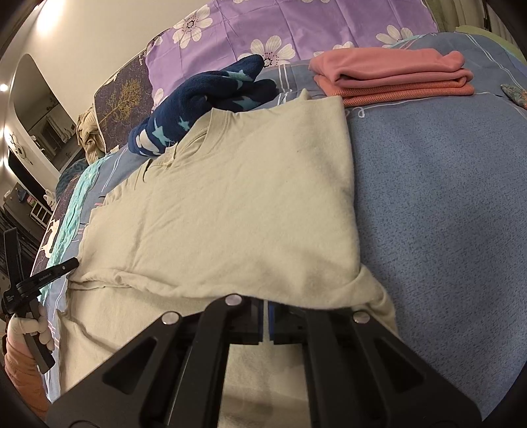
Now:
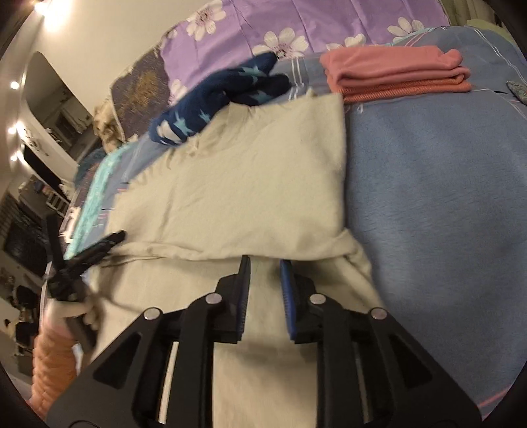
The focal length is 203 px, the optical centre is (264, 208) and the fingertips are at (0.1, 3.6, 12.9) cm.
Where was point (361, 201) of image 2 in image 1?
[375, 225]
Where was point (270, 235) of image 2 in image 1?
[264, 269]
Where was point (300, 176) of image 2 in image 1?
[299, 195]
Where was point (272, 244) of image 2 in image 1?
[268, 282]
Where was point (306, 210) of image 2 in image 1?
[310, 238]
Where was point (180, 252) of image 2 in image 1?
[150, 285]
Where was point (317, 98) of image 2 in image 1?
[313, 100]
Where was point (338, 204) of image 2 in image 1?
[352, 232]
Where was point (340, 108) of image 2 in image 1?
[341, 111]
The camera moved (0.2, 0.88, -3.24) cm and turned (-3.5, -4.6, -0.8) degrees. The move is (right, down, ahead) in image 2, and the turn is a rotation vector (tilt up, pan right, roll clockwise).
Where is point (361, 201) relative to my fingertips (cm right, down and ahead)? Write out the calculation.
Same point in image 1: (375, 225)
Lens distortion: significant, but it mostly cancels in the depth
With the camera's turn undone = (375, 225) rotated by (3.5, 4.6, 0.8) degrees = (397, 215)
Parallax in x = 397 - 361 = 36 px
Pixels from centre = 397 - 264 = 133 px
Depth = (focal length · move right - pixels from centre · move ahead) / parallax = (203 · 0.2 - 133 · (-3.24)) / 36 = (40.6 - (-430.92)) / 36 = 471.52 / 36 = 13.1 cm
Right of the camera ≈ 6.8 cm
Down from the camera ≈ -0.5 cm
Offset = (right, down, depth) - fingertips = (6.8, -0.5, 13.1) - (0.1, 3.6, 12.9) = (6.7, -4.1, 0.2) cm
Between the fingers? no
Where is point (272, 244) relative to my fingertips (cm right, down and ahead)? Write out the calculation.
Same point in image 1: (268, 282)
Lens distortion: too large to triangulate
Depth by eye ≈ 12.7 cm
Right of the camera = (x - centre x) · depth / focal length = (272 - 264) · 12.7 / 203 = 0.5 cm
Down from the camera = (y - centre y) · depth / focal length = (244 - 208) · 12.7 / 203 = 2.3 cm
Offset = (right, down, depth) - fingertips = (0.5, 2.3, 12.7) - (0.1, 3.6, 12.9) = (0.4, -1.3, -0.2) cm
Between the fingers? maybe
